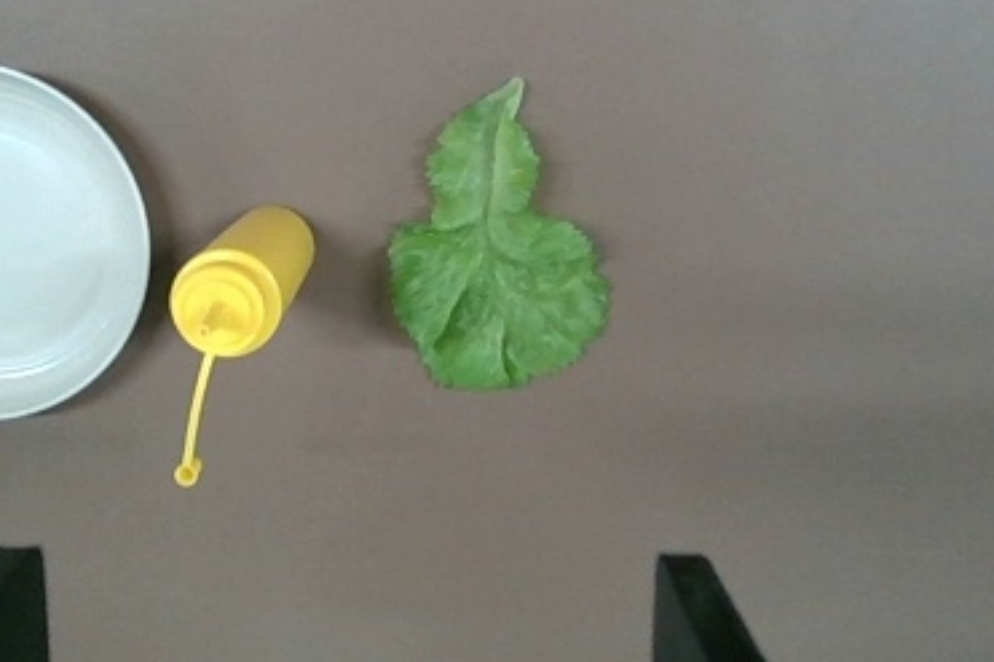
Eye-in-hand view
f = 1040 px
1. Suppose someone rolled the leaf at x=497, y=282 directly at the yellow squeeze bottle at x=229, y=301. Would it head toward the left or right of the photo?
left
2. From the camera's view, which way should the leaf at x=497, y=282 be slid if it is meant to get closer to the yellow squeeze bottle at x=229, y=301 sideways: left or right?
left
